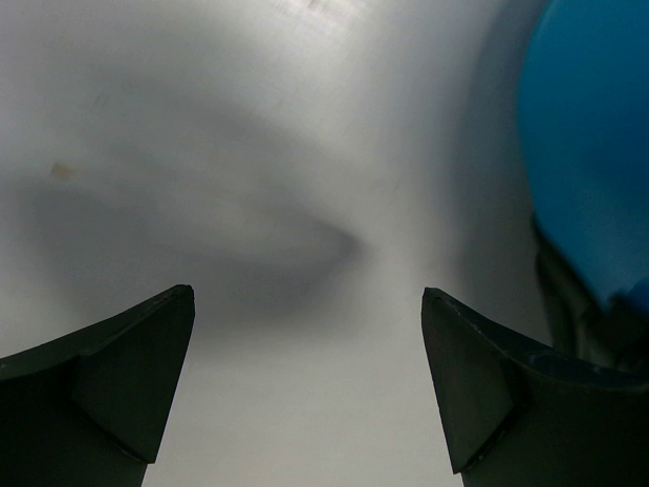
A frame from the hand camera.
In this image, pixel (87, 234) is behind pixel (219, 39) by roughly two centimetres.
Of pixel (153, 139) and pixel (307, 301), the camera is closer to pixel (153, 139).
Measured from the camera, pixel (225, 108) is fourteen centimetres away.
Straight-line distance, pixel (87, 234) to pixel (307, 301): ten centimetres.
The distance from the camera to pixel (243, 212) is sixteen centimetres.
